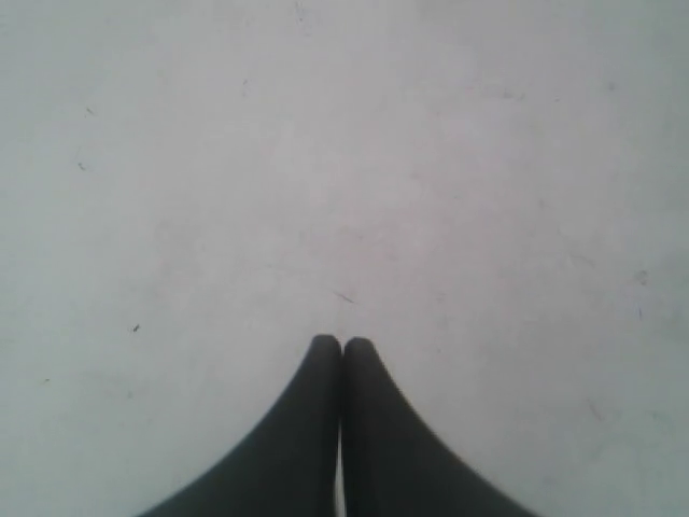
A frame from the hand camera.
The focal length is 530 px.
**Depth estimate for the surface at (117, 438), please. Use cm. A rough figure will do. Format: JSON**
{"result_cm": 20}

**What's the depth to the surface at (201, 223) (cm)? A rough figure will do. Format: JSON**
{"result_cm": 20}

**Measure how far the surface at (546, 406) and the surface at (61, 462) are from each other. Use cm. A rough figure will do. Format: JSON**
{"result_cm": 18}

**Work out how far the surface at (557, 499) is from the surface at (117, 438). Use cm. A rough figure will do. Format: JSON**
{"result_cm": 16}

